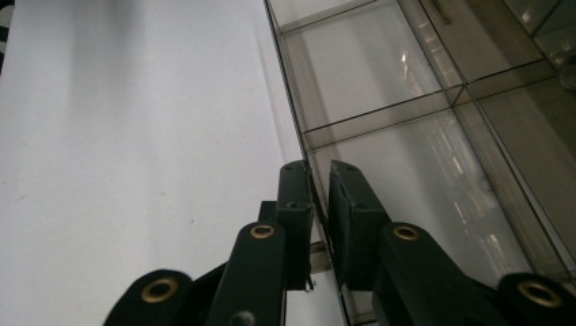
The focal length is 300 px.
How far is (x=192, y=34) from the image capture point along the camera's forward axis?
0.18 meters

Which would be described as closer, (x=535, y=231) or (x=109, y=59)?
(x=535, y=231)

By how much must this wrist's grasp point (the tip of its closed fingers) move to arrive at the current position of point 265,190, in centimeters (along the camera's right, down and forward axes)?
(-1.9, 0.6, 2.3)

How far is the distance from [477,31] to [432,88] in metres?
0.04

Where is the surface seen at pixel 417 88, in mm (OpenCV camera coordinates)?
(61, -35, 138)

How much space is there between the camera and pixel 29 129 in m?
0.18

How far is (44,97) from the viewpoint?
0.629ft

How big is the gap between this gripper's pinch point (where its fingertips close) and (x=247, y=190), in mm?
38

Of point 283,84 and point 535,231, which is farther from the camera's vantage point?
point 283,84

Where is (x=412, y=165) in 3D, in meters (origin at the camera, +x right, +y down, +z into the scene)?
(0.053, 0.001, 0.126)

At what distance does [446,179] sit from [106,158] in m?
0.17

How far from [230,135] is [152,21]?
0.11 metres

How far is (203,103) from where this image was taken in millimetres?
162

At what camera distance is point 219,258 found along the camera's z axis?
0.410 feet

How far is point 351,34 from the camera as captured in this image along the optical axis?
0.517 feet

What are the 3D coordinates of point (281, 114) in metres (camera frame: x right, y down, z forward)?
(-0.003, -0.024, 0.149)

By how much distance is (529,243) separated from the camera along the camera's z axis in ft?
0.35

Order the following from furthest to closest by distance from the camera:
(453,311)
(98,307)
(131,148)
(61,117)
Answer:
(61,117) → (131,148) → (98,307) → (453,311)

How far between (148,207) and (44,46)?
164 millimetres

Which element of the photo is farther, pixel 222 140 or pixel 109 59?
pixel 109 59

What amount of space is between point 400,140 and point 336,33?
2.80 inches

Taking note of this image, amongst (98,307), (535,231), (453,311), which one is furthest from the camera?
(98,307)

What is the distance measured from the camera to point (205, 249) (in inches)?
5.19

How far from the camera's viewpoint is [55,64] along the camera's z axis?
0.20m

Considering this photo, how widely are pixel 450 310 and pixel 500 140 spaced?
10.2 centimetres

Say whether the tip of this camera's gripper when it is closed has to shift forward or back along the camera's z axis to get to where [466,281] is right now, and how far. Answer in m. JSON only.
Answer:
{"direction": "back", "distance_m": 0.060}

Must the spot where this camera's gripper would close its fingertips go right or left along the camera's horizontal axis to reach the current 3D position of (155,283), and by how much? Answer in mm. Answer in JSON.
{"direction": "left", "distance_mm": 35}
